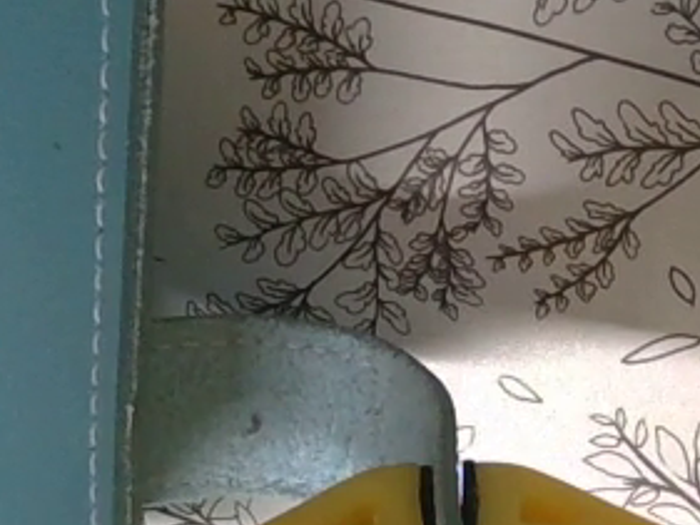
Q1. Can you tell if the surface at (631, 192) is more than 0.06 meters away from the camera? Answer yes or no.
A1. Yes.

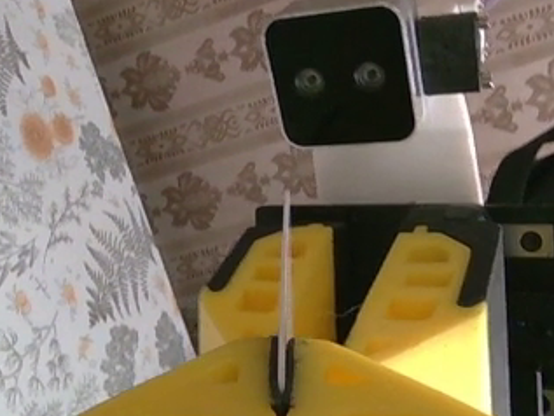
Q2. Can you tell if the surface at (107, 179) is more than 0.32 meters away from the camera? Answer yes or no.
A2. Yes.

